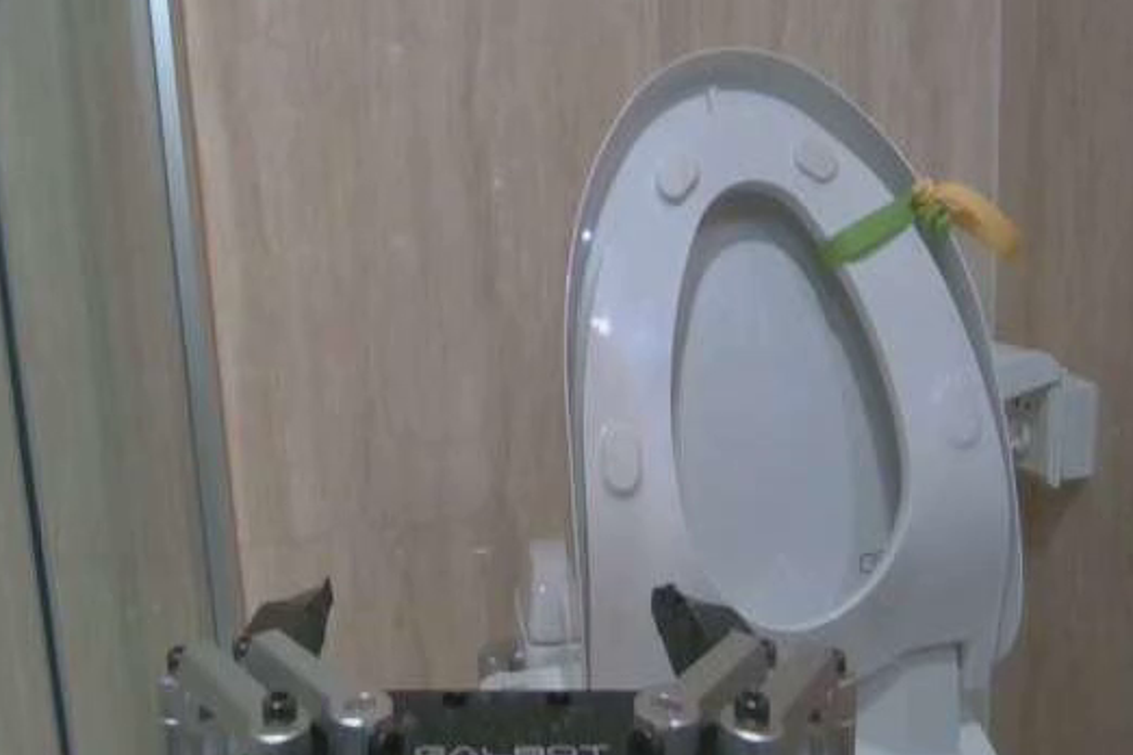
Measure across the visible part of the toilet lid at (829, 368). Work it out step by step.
Physical size ≈ 36.9 cm
Edges: (568, 378), (989, 363)
Size in the image = √((989 - 568)² + (378 - 363)²) = 421 px
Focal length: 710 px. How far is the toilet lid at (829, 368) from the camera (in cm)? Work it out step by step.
Distance from the camera = focal length × physical size / size in the image = 710 × 36.9 / 421 = 62.2 cm
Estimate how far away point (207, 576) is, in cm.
89.9
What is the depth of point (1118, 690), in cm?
83.7
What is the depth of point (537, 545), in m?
0.87
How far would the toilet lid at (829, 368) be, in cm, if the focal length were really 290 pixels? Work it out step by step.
Distance from the camera = focal length × physical size / size in the image = 290 × 36.9 / 421 = 25.4 cm
